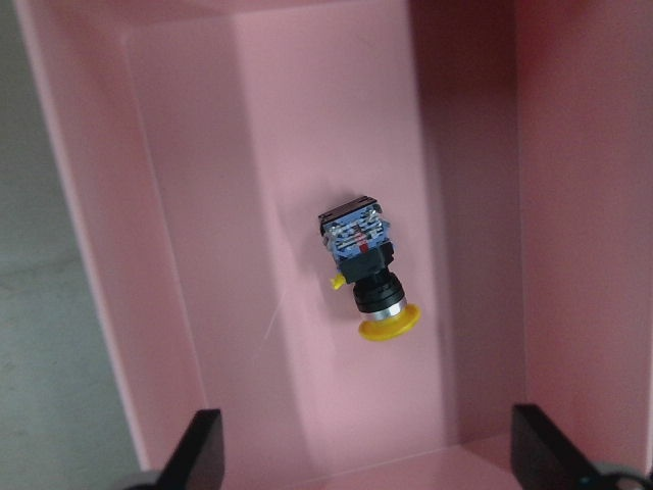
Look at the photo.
How far is the button located at (366,270) in front of your fingers, counting only the direction they point?
approx. 4.3 inches

how much sideways and how much vertical for the gripper to target the button located at (366,270)
0.3 inches to the right, 1.3 inches up

